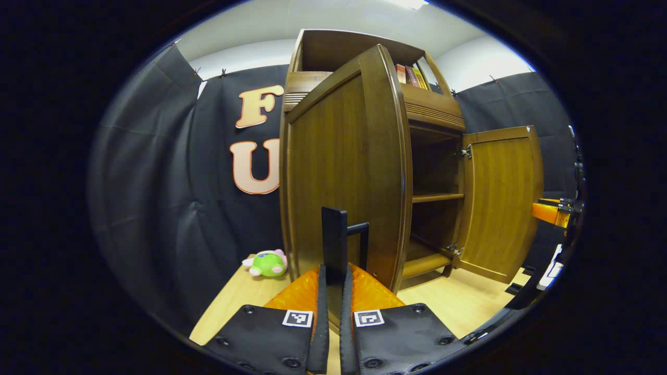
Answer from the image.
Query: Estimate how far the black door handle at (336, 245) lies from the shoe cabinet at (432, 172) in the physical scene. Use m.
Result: I'd say 0.659 meters.
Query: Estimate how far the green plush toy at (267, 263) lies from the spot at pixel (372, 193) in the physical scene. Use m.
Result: I'd say 0.630 meters.
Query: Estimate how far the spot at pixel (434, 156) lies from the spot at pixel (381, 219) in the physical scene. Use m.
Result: I'd say 0.619 meters.
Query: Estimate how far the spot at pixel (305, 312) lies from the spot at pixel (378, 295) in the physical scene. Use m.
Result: I'd say 0.044 meters.
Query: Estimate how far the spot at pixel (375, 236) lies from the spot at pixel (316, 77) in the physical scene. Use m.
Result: I'd say 0.437 meters.
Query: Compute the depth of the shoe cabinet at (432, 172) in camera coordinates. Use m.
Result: It's about 0.605 meters away.
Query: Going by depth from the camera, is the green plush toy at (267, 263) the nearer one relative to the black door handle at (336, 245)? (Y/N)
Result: N
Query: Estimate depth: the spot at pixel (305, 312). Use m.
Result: Maybe 0.060 meters.
